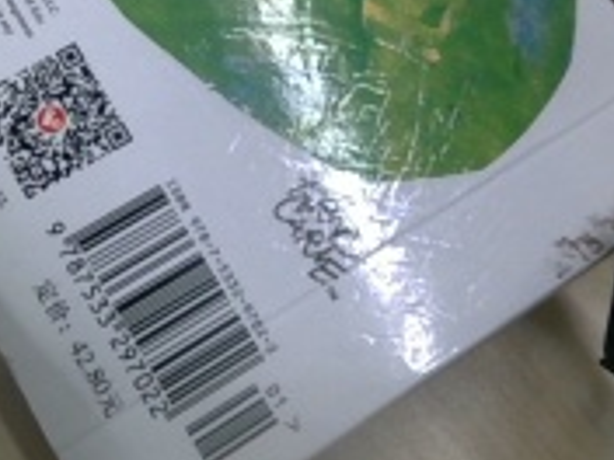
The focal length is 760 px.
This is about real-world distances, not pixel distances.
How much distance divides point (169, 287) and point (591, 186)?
5.6 centimetres

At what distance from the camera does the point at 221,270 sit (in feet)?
0.302

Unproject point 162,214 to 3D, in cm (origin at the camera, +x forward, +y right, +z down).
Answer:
(9.2, -1.8, -0.2)

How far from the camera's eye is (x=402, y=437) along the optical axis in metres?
0.105

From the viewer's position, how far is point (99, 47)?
0.093 meters

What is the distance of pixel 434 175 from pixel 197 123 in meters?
0.031

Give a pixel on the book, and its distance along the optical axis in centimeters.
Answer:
(207,304), 9.1 centimeters

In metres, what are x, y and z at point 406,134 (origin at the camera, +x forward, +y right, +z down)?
(0.099, 0.012, -0.012)

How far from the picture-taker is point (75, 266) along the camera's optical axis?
0.089 m

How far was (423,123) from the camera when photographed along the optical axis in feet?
0.327

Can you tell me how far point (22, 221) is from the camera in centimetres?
8.9

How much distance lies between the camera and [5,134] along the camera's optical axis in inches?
3.54

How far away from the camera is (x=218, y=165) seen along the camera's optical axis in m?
0.094

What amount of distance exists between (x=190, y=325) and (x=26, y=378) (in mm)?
20

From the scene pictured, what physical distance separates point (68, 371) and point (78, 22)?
0.044 m
